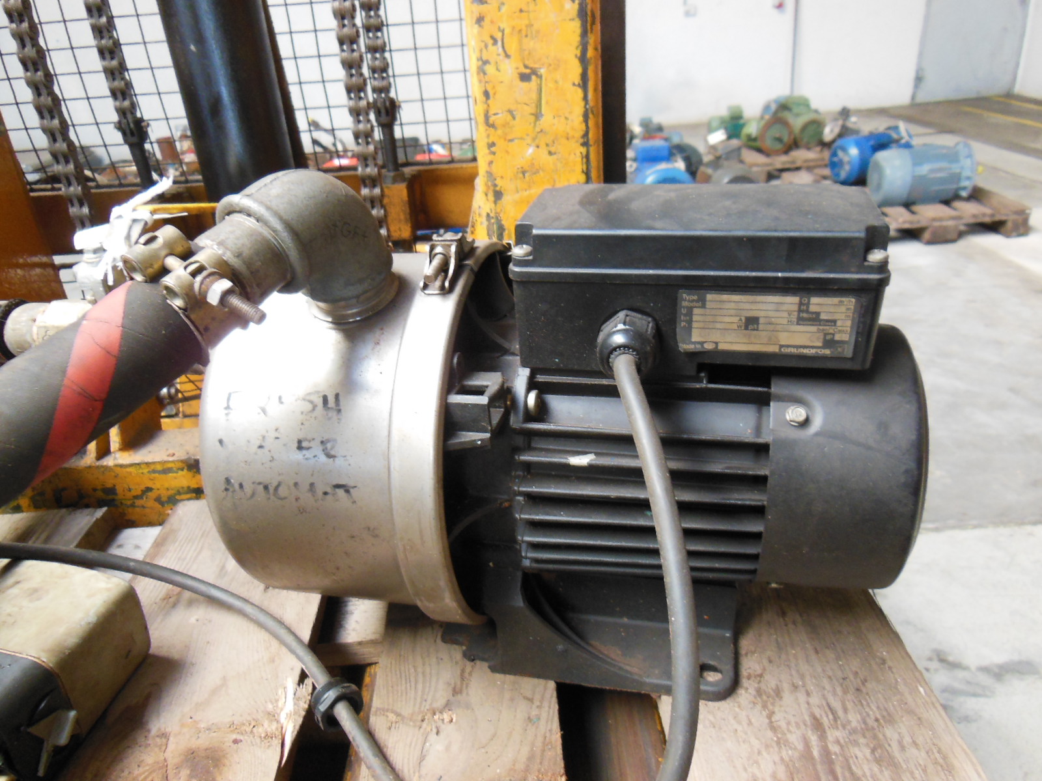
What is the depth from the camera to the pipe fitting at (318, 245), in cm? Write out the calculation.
Opposite edges: (261, 178), (380, 309)
Physical size across the line of sight ≈ 8.1 cm
Apparent size = √((380 - 261)² + (309 - 178)²) = 177 px
Focal length ≈ 750 px
Depth = focal length · physical size / apparent size = 750 · 8.1 / 177 = 34.3 cm
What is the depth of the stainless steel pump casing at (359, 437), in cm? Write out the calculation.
Opposite edges: (394, 254), (392, 602)
Physical size across the line of sight ≈ 20.5 cm
Apparent size = √((394 - 392)² + (602 - 254)²) = 348 px
Depth = focal length · physical size / apparent size = 750 · 20.5 / 348 = 44.2 cm
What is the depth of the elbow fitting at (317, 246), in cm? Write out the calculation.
Opposite edges: (260, 178), (377, 311)
Physical size across the line of sight ≈ 8.1 cm
Apparent size = √((377 - 260)² + (311 - 178)²) = 177 px
Depth = focal length · physical size / apparent size = 750 · 8.1 / 177 = 34.3 cm
